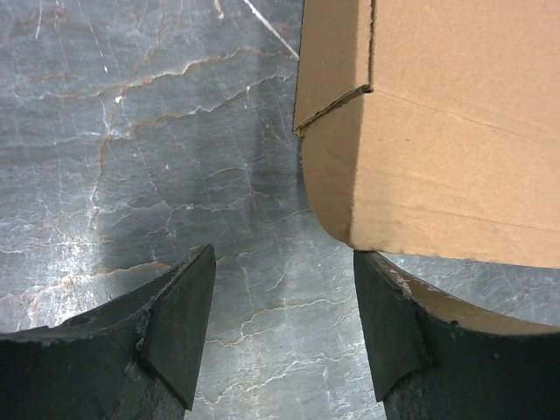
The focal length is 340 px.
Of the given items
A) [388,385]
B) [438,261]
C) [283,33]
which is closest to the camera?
[388,385]

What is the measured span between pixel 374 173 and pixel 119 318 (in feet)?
0.314

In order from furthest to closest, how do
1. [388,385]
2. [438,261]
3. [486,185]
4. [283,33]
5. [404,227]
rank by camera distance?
[438,261], [283,33], [486,185], [404,227], [388,385]

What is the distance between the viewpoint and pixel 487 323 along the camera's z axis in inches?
2.68

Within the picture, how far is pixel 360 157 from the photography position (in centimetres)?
12.6

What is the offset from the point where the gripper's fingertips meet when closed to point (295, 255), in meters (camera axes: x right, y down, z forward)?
(0.008, 0.005, 0.035)

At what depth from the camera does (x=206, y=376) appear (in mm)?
164

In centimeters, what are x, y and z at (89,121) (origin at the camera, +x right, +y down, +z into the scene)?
(-8.7, -3.9, 15.1)

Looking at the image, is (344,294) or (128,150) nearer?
(128,150)

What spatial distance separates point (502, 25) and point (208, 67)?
14.6 cm

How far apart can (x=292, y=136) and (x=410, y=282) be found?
4.40 inches

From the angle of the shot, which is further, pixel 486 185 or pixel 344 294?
pixel 344 294

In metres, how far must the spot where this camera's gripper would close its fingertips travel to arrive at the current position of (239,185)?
0.046

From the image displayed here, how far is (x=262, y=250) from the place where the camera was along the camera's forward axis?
7.00 inches

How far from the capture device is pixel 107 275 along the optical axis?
150mm

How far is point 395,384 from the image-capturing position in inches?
3.73

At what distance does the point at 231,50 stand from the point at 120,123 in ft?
0.224

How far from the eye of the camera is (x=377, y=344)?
0.113 m

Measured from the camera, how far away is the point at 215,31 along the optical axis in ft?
0.573

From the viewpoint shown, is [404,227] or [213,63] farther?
[213,63]

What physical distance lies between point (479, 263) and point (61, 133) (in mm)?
260

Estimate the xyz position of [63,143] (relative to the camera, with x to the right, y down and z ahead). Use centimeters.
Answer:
(-9.6, -2.8, 14.6)

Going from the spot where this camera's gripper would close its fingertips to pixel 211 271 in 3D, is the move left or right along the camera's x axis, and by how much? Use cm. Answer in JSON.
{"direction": "left", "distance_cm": 2.9}

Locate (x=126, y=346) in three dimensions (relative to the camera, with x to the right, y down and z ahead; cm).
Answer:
(-3.2, 2.8, 6.9)

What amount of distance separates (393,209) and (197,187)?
92 millimetres

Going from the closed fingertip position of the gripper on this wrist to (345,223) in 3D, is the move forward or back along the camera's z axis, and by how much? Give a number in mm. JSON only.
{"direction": "back", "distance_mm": 18}

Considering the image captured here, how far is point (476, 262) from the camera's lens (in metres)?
0.236
